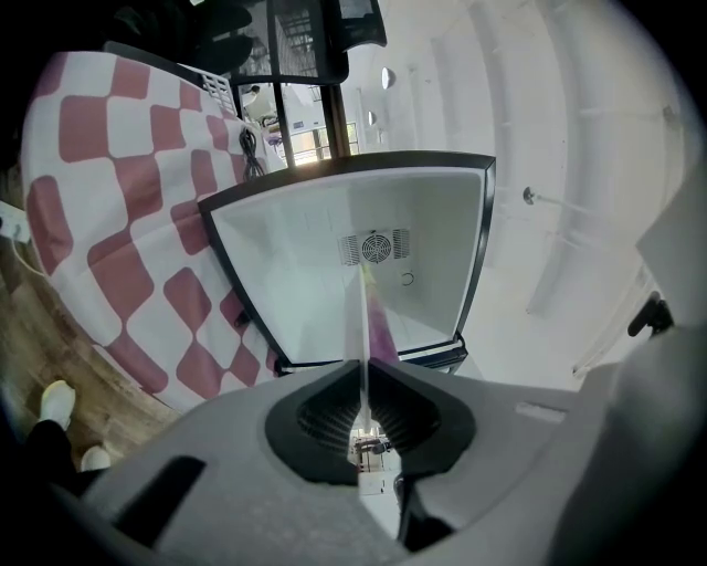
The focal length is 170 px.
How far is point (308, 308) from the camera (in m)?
0.55
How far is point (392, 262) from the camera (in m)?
0.51
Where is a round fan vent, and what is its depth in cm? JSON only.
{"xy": [373, 244], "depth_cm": 47.9}
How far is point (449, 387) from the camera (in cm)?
6.3
